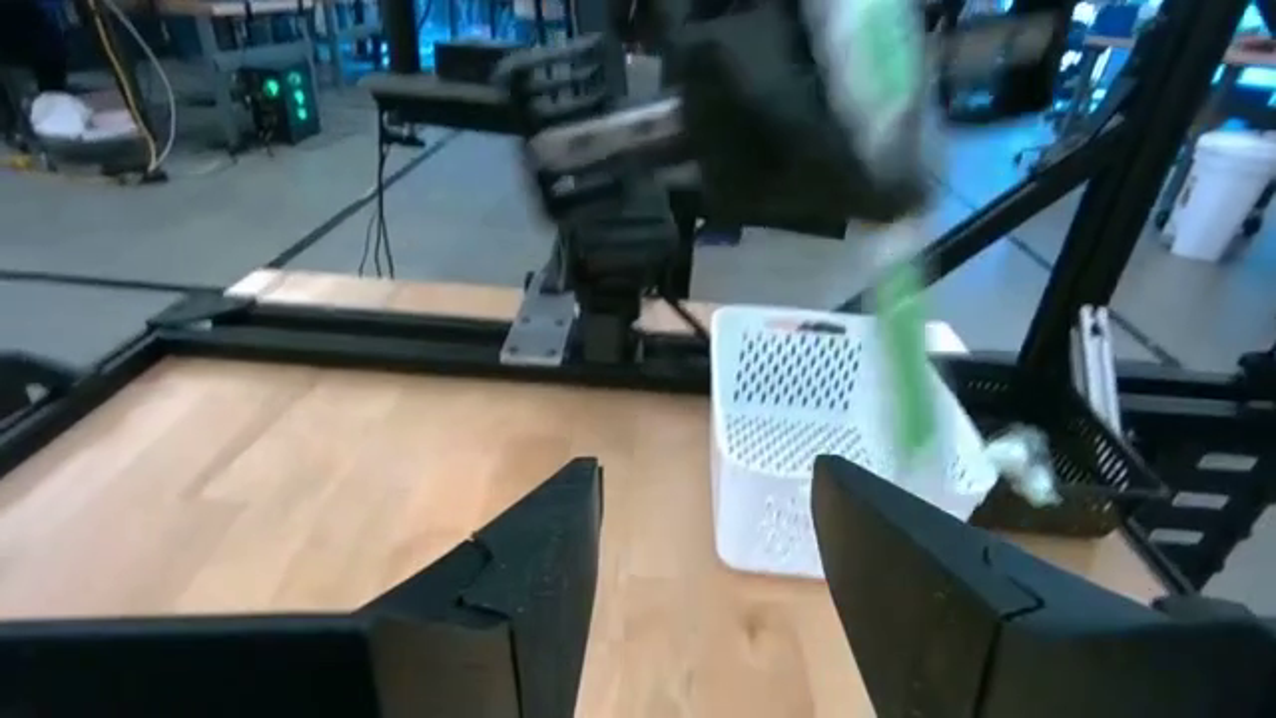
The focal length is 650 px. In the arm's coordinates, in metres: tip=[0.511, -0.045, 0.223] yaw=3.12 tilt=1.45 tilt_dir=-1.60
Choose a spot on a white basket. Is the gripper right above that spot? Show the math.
White basket: at (800, 407)
Spot straight below the gripper: below the picture
Error right in the picture ≈ 0.126 m
Error up in the picture ≈ 0.354 m
Picture right, in the arm's axes = (cos(yaw), sin(yaw)) = (cos(3.12), sin(3.12)) = (-1.000, 0.022)
Picture up, in the arm's axes = (-sin(yaw), cos(yaw)) = (-0.022, -1.000)
Move = error right × picture right + error up × picture up = 0.126 × (-1.000, 0.022) + 0.354 × (-0.022, -1.000) = (-0.134, -0.351) m
New position = tip + move = (0.511, -0.045) + (-0.134, -0.351) = (0.377, -0.396) m
Distance to move = √((-0.134)² + (-0.351)²) = 0.376 m
Lined up (within 0.02 m)? 0.376 ≥ 0.02, so no
